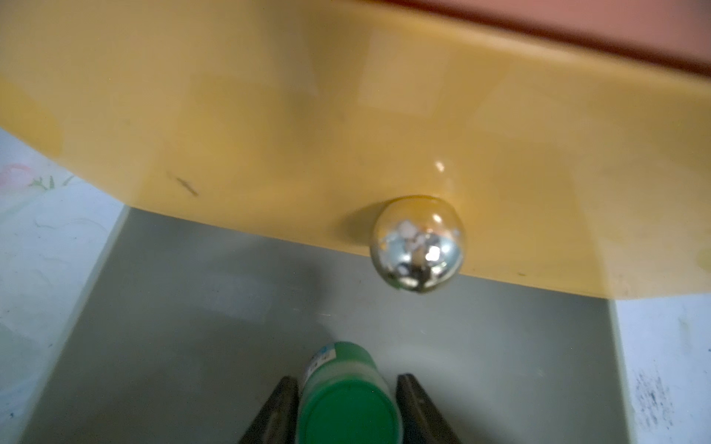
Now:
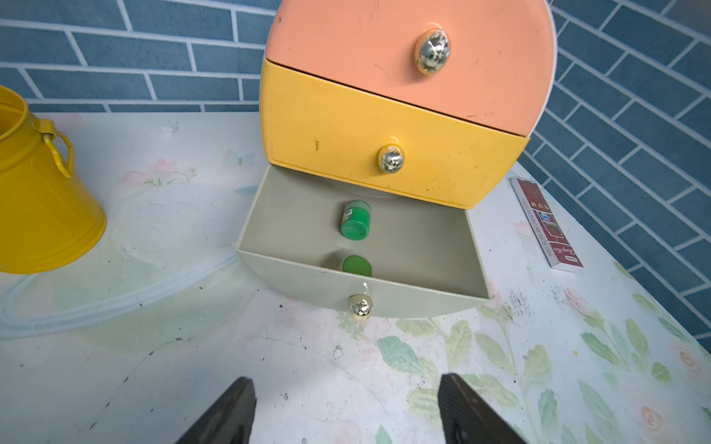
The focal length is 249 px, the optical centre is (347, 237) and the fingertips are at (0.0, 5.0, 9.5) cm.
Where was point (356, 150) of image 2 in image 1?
[309, 208]
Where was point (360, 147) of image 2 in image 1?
[319, 205]
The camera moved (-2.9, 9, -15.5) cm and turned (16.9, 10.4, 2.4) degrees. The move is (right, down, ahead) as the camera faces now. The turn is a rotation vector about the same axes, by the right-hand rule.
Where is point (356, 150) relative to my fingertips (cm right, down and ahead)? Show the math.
Match in image 1: (309, 208)
Lens distortion: small
Corrected for the turn = (309, 208) rotated by (-16.9, -10.4, -2.4) degrees = (260, 285)
Shift in y = 285 - 150 = 135 px
Pixels from centre = 285 - 237 = 48 px
Depth = (focal length * move down - pixels from centre * move ahead) / shift = (249 * 9 - 48 * (-15.5)) / 135 = (2241 - (-744)) / 135 = 2985 / 135 = 22.1 cm
Right of the camera ≈ 0.8 cm
Down from the camera ≈ -7.3 cm
From the fingertips = (right, down, depth) - fingertips = (0.8, -7.3, 22.1) - (0.0, 5.0, 9.5) = (0.8, -12.3, 12.6) cm
Between the fingers? no
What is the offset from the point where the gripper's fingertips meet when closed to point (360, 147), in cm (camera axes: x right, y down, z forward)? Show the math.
Match in image 1: (319, 205)
Lens distortion: small
Corrected for the turn = (319, 205) rotated by (-16.9, -10.4, -2.4) degrees = (271, 282)
Shift in y = 282 - 147 = 135 px
Pixels from centre = 282 - 237 = 45 px
Depth = (focal length * move down - pixels from centre * move ahead) / shift = (249 * 9 - 45 * (-15.5)) / 135 = (2241 - (-697.5)) / 135 = 2938.5 / 135 = 21.8 cm
Right of the camera ≈ 1.1 cm
Down from the camera ≈ -7.3 cm
From the fingertips = (right, down, depth) - fingertips = (1.1, -7.3, 21.8) - (0.0, 5.0, 9.5) = (1.1, -12.3, 12.3) cm
Between the fingers? no
